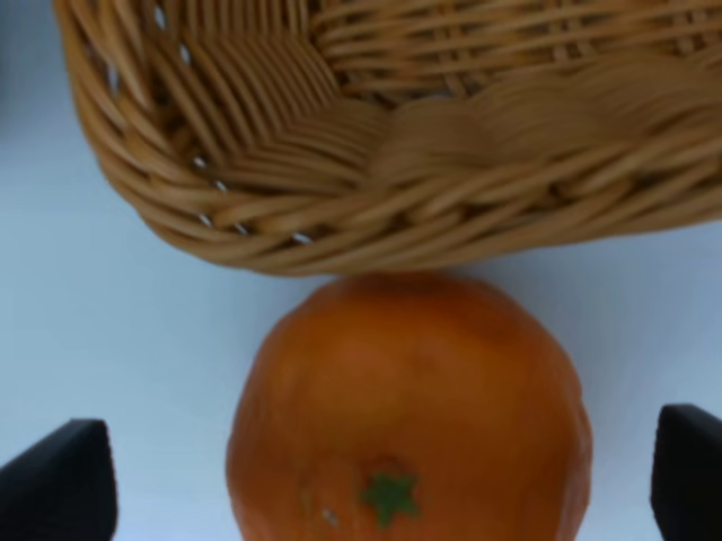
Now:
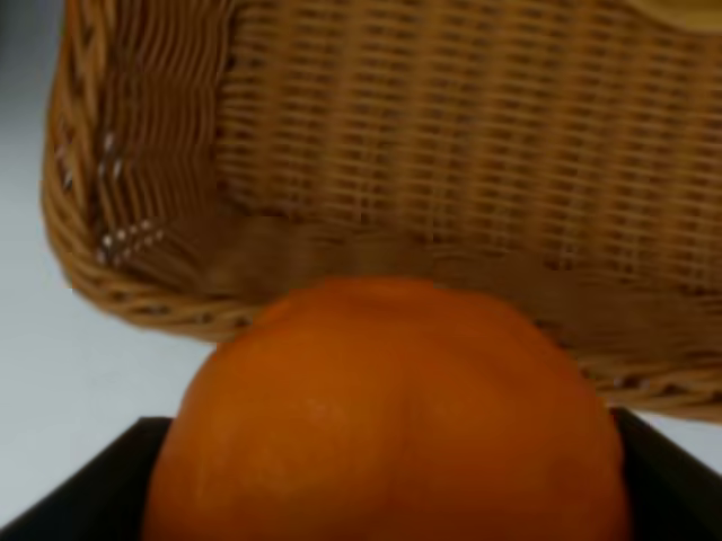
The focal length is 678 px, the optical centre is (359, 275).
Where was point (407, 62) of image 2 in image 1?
out of view
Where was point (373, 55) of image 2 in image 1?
out of view
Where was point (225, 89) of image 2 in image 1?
out of view
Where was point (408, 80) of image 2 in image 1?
out of view
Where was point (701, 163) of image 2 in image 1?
out of view
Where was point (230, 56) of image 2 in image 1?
out of view
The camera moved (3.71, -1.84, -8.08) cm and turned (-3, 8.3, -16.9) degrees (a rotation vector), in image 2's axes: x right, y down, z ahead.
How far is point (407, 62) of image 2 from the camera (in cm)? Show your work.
Match in image 1: out of view, so can't triangulate
Depth by eye: about 24.2 cm
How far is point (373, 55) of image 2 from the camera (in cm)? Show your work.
Match in image 1: out of view, so can't triangulate
Depth by eye: about 24.2 cm
